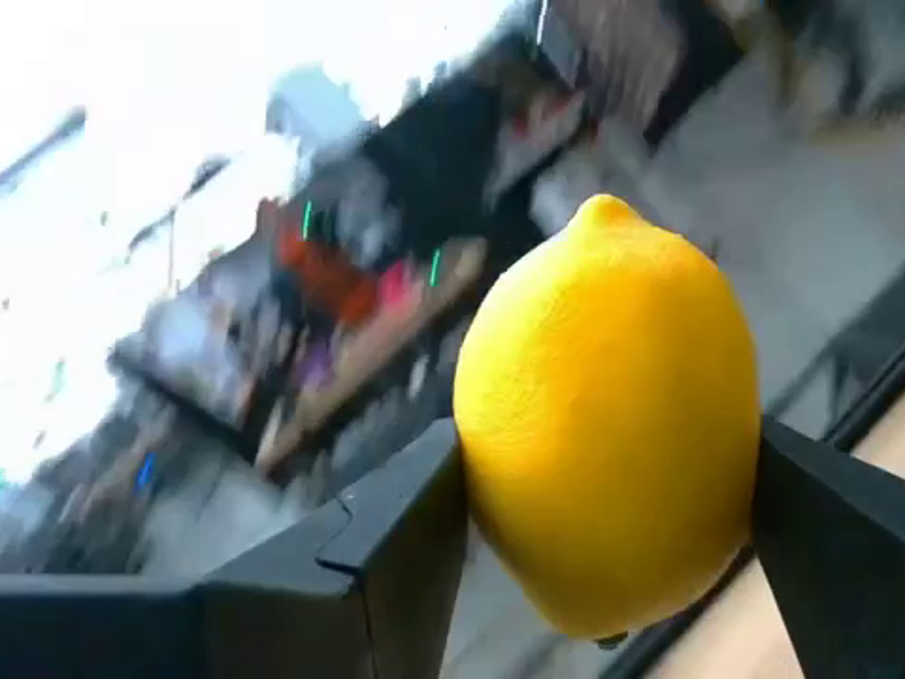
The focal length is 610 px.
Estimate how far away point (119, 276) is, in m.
2.542
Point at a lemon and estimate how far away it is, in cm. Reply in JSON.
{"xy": [606, 398], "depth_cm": 8.3}
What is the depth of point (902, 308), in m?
1.030
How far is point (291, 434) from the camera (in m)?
2.698
